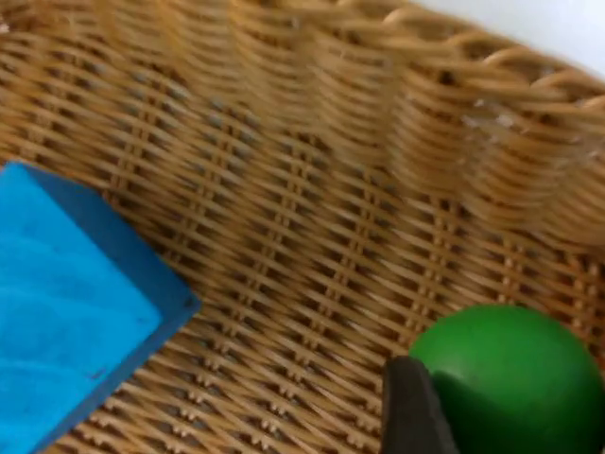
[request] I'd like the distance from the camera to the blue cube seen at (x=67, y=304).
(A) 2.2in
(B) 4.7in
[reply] B
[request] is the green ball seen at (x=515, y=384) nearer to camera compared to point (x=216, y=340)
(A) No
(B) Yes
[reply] B
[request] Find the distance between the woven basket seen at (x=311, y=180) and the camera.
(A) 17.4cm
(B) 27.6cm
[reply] A
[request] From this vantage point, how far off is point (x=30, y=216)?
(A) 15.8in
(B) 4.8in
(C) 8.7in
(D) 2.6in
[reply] B
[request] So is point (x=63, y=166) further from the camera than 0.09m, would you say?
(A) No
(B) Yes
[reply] B
